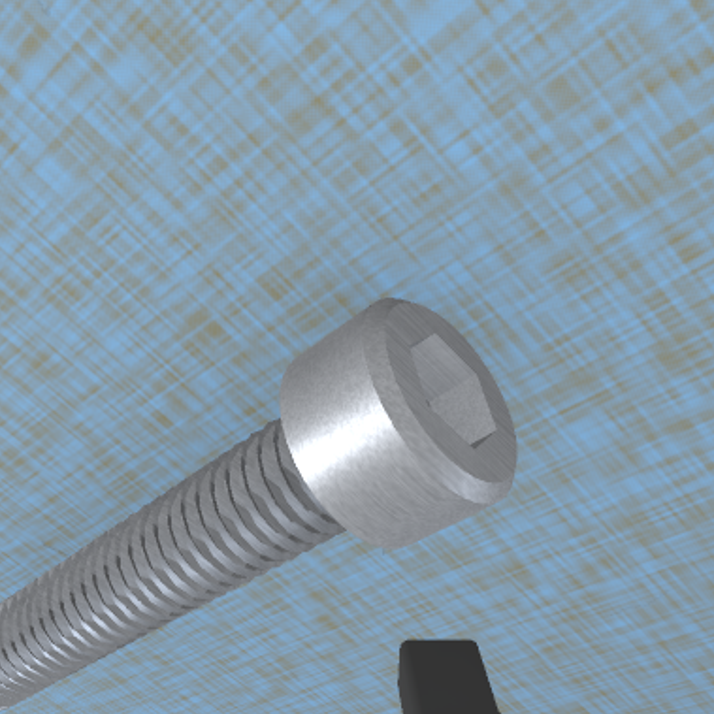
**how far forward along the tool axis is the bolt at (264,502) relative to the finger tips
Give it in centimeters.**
2.9 centimeters

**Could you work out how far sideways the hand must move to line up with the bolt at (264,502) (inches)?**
0.9 inches to the right

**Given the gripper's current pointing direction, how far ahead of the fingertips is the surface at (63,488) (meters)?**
0.068 meters

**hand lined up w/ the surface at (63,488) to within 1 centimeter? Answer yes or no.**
no

